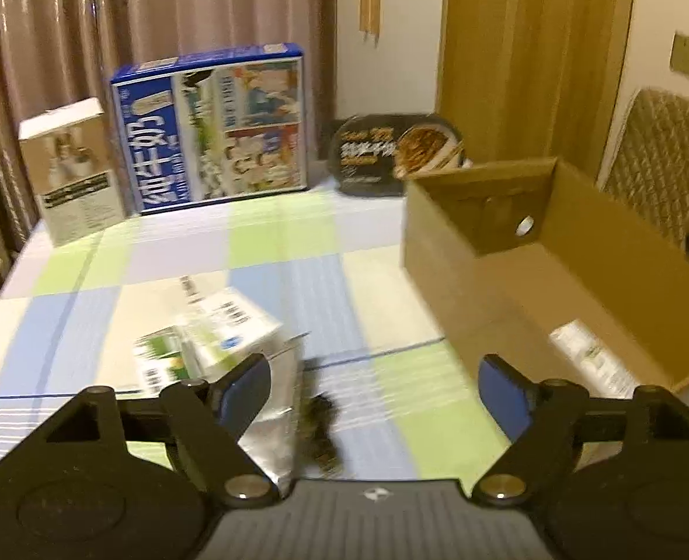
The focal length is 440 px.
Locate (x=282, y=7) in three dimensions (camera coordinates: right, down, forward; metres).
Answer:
(-0.220, -0.894, 1.235)

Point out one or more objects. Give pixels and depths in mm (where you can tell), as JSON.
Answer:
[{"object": "open cardboard box", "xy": [501, 270]}, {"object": "black meal tray", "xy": [396, 153], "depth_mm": 635}, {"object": "small white box", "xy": [72, 170], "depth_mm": 528}, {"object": "silver foil pouch", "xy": [274, 410]}, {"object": "white carton", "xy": [592, 358]}, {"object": "blue milk carton", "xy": [209, 130], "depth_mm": 581}]

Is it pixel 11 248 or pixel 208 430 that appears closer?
pixel 208 430

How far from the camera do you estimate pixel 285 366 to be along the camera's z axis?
14.04 inches

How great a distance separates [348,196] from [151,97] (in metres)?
0.336

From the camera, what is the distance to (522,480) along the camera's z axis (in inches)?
2.40

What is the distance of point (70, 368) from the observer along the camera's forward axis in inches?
15.94

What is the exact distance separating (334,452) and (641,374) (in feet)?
1.078

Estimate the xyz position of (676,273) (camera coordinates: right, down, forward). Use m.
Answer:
(0.324, -0.001, 0.338)

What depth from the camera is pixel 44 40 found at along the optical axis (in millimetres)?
1051

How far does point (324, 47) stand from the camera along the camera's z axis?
1368 mm

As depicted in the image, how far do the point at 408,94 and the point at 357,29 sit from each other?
1.304ft

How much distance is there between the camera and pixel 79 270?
53.0cm

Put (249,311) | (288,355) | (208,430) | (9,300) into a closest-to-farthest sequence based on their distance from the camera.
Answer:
(208,430) < (288,355) < (249,311) < (9,300)

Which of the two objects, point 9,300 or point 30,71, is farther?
point 30,71

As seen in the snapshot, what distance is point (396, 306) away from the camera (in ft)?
1.584

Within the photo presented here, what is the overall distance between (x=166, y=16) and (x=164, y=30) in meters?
0.052

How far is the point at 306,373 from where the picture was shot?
414mm
